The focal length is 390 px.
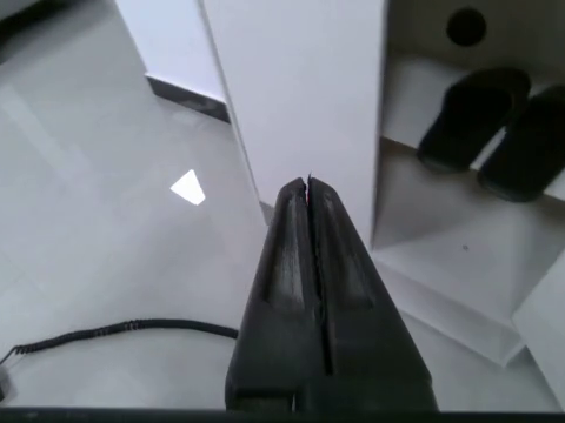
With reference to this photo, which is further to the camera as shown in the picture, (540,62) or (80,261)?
(80,261)

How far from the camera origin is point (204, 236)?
888mm

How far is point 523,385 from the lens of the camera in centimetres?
58.5

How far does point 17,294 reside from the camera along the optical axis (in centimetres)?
83.5

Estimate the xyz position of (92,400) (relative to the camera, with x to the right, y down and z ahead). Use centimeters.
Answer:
(-33.6, 33.4, 67.3)

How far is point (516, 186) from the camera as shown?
391 millimetres

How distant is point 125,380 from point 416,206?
1.970 ft

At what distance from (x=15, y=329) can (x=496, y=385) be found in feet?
2.938

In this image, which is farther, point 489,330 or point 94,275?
point 94,275

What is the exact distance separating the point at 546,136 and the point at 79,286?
34.25 inches

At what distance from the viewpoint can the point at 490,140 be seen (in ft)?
1.434

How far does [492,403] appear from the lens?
581 mm

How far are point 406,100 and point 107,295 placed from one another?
69.1 centimetres

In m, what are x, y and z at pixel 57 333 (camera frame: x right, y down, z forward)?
(-0.452, 0.244, 0.764)

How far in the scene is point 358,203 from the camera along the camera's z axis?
626 millimetres

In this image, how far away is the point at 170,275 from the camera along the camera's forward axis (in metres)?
0.830
